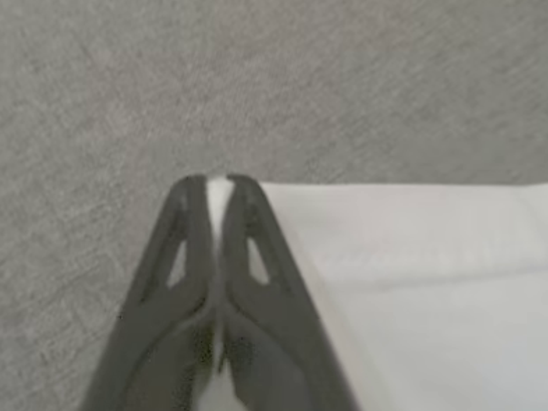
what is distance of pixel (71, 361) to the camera Its depth is about 12 cm.
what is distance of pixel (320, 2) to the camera Its depth is about 16 cm.
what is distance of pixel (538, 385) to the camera Its depth is about 13 cm.
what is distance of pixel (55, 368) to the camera Its depth is about 12 cm.
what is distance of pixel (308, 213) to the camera Its depth is about 14 cm.
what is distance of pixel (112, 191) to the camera Its depth is about 14 cm.
